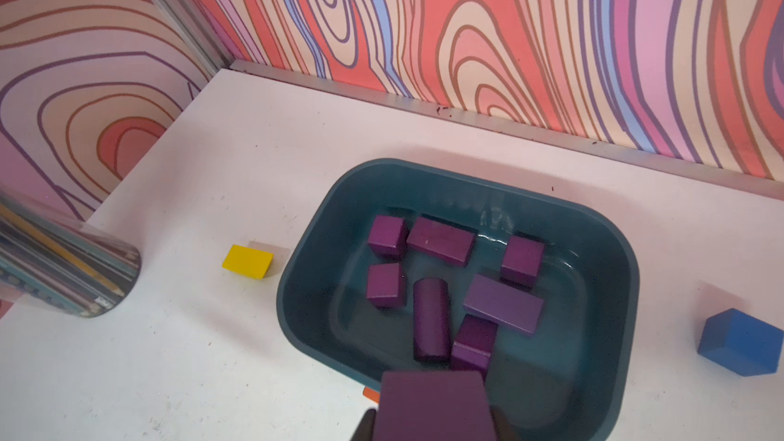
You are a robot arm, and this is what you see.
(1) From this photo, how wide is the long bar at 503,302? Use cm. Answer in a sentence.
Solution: The estimated width of the long bar at 503,302 is 3.1 cm.
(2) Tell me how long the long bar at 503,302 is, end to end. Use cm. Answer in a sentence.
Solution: In the real world, the longest dimension of the long bar at 503,302 is about 6.0 cm.
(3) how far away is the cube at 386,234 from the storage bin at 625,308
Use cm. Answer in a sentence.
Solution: The distance separating the storage bin at 625,308 and the cube at 386,234 is roughly 19.5 cm.
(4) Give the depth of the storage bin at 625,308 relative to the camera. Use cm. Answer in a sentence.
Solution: From the viewpoint of this photo, the storage bin at 625,308 is 20.2 cm away.
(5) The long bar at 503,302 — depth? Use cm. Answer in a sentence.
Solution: The estimated depth of the long bar at 503,302 from the camera is 26.3 cm.
